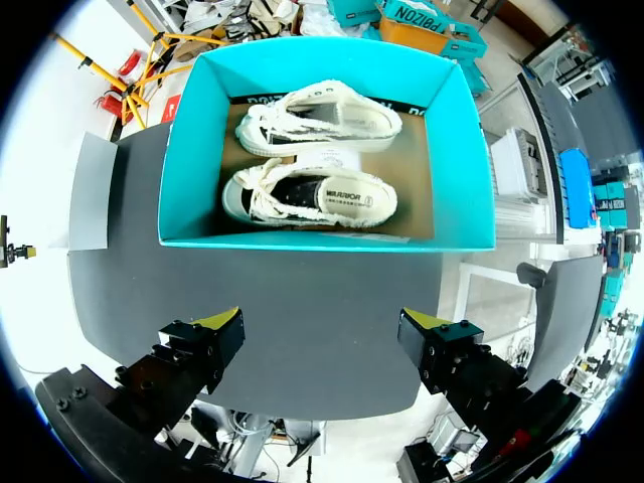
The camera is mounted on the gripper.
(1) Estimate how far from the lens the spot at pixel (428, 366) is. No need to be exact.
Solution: It's about 7 centimeters away.
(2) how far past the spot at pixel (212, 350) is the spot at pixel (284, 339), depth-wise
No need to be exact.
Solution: Roughly 28 centimeters.
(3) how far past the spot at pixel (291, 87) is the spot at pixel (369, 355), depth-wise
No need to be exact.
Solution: Looks like 6 centimeters.
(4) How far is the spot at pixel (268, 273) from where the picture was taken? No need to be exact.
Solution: The spot at pixel (268, 273) sits about 35 centimeters away.
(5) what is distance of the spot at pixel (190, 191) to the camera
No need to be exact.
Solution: That's 25 centimeters.
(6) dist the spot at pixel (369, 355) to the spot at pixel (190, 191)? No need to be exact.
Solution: Looks like 41 centimeters.
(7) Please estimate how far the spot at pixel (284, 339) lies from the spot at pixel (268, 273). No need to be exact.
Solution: I'd say 13 centimeters.
